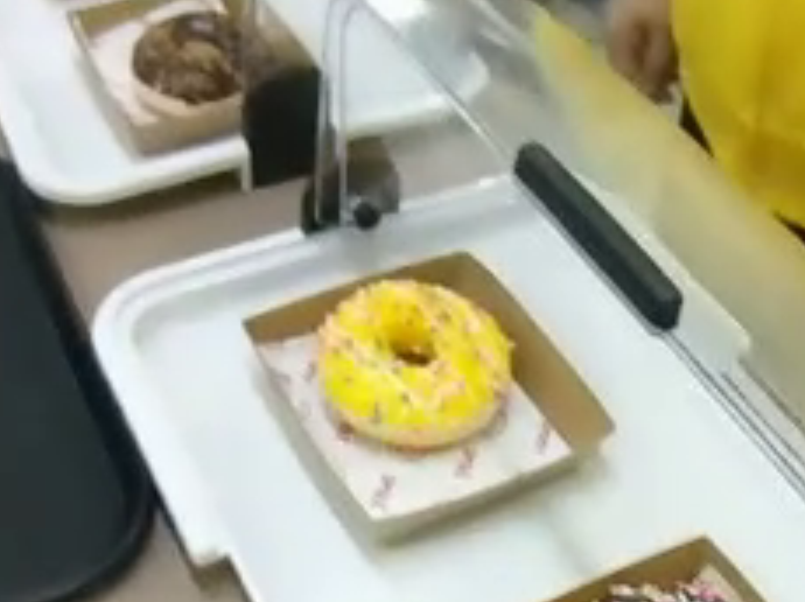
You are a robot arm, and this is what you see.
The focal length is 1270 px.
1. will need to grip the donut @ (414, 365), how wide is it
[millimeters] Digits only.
90
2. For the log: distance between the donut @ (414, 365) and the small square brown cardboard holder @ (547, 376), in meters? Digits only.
0.065
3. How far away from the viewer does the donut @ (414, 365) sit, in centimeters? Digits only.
61.4
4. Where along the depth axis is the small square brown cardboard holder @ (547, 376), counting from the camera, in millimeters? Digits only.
613
